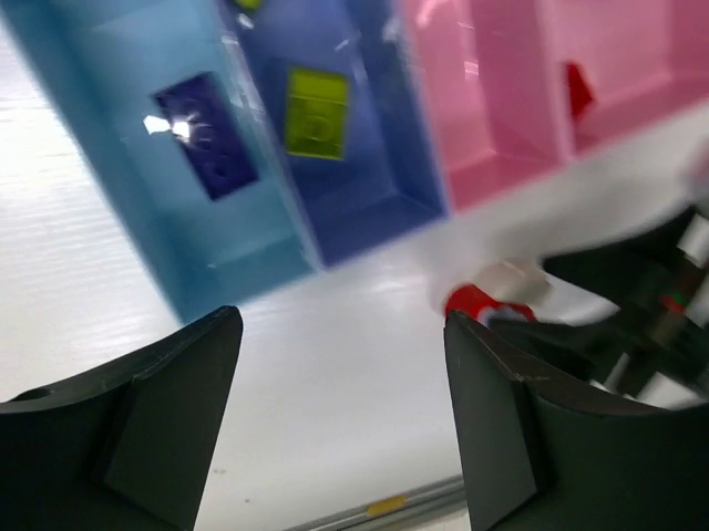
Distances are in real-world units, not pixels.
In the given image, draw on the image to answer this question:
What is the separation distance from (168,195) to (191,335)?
0.165 metres

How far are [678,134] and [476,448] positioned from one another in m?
0.362

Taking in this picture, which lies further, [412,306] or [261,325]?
[412,306]

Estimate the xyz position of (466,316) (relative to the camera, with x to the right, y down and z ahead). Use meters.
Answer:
(0.034, 0.014, 0.131)

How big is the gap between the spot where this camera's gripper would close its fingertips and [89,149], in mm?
130

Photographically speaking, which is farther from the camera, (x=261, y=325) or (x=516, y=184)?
(x=261, y=325)

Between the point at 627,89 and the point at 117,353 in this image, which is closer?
the point at 117,353

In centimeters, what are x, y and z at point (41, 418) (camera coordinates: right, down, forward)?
(-4.2, 2.0, 5.7)

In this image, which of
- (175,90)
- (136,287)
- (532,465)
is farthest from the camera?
(136,287)

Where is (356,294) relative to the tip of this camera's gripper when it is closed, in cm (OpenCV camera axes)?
(0.7, 0.1, 16.3)

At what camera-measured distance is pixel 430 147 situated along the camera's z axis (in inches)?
8.47

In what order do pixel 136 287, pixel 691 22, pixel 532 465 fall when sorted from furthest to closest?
pixel 691 22 > pixel 136 287 > pixel 532 465

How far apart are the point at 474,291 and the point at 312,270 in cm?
15.0

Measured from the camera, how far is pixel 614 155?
0.332 m

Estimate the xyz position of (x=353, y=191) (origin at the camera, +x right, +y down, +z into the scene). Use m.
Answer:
(0.000, -0.050, 0.282)

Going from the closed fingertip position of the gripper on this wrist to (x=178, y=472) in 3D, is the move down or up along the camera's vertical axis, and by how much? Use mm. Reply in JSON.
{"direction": "down", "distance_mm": 31}

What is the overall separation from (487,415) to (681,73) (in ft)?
1.110

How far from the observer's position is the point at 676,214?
0.244 meters

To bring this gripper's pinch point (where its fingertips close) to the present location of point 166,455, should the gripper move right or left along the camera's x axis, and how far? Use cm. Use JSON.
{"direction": "left", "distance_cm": 3.5}

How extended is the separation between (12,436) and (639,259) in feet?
1.037

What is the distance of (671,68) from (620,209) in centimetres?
10.6

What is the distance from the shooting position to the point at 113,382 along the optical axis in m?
0.082

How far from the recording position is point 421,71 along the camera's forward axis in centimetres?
26.7

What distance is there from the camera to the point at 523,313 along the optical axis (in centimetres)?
30.8

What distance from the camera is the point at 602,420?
0.051m

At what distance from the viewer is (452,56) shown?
27.0cm

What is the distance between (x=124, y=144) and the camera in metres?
0.236
